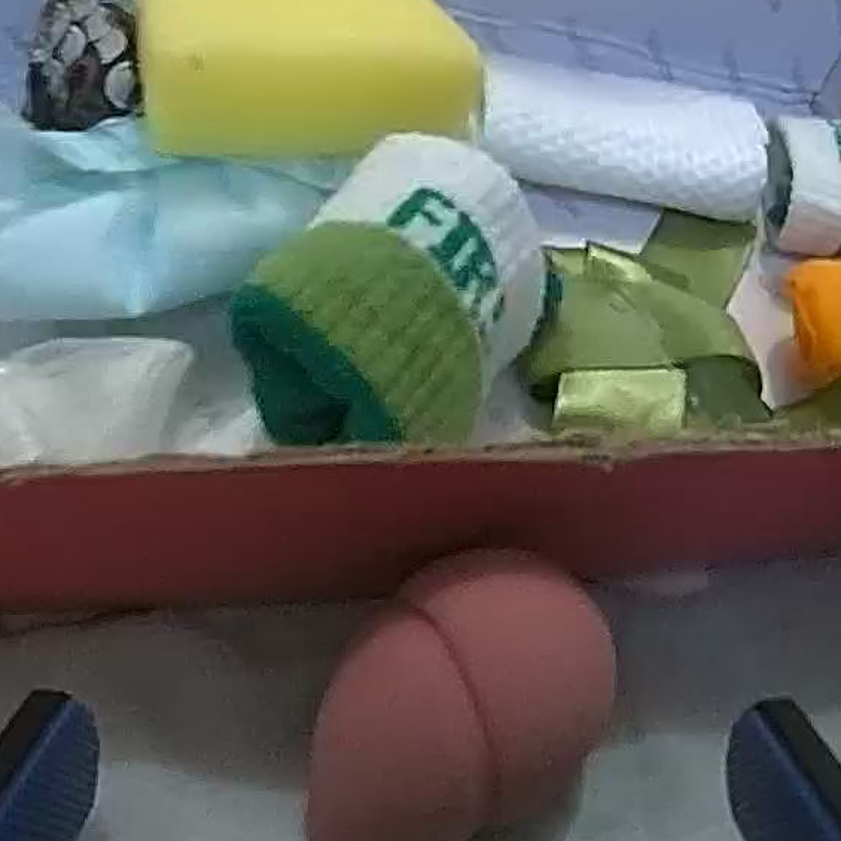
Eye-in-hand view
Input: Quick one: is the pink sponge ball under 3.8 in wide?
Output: yes
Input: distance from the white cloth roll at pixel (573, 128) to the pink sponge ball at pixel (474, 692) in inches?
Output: 5.7 in
